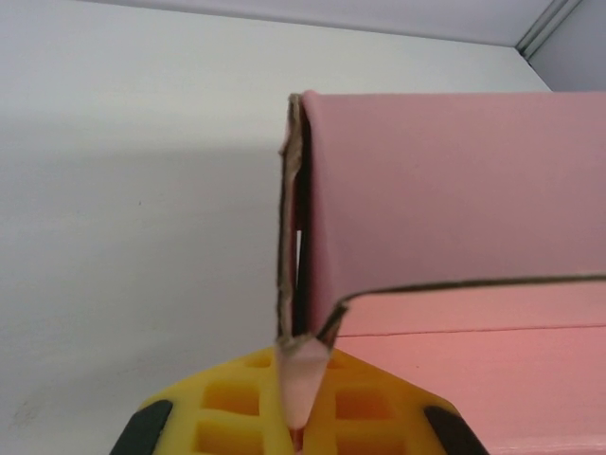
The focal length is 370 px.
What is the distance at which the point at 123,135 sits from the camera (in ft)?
1.009

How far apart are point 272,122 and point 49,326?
0.831 ft

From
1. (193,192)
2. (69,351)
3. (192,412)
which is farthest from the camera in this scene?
(193,192)

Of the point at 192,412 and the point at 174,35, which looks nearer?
the point at 192,412

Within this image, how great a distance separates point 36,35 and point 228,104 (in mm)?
182

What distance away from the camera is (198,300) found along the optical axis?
254 millimetres

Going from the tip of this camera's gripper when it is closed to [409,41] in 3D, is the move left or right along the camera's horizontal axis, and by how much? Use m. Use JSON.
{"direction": "right", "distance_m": 0.162}

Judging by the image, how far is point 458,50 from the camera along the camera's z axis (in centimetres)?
59.1

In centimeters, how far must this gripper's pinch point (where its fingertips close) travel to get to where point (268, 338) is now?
16.9

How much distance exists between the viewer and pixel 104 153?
0.959 feet

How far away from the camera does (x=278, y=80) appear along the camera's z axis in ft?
1.343

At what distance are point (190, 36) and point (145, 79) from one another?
92 millimetres

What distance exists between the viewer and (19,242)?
0.780ft

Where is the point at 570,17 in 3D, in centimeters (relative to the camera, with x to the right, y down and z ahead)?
(44.5, -34.5, 60.6)

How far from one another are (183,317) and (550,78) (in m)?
0.726

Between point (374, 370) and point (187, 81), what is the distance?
14.11 inches

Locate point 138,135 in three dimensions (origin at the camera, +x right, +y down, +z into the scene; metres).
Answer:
(-0.136, -0.078, 0.312)

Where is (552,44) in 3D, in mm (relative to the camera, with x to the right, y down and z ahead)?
(435, -316, 633)

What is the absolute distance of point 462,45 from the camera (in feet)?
1.979

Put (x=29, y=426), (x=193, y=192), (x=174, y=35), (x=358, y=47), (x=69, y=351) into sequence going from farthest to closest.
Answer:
(x=358, y=47) > (x=174, y=35) > (x=193, y=192) > (x=69, y=351) > (x=29, y=426)

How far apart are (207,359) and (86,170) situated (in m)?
0.170

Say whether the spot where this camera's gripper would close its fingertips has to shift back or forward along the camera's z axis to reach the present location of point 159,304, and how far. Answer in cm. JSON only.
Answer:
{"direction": "forward", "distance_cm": 15.1}

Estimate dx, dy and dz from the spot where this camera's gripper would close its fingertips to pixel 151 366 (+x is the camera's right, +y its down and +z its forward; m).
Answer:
(-0.092, 0.049, 0.131)

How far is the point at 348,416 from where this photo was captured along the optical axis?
0.070 m

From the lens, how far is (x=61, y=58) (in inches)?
13.03

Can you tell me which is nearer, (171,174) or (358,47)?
(171,174)

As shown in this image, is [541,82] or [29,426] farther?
[541,82]
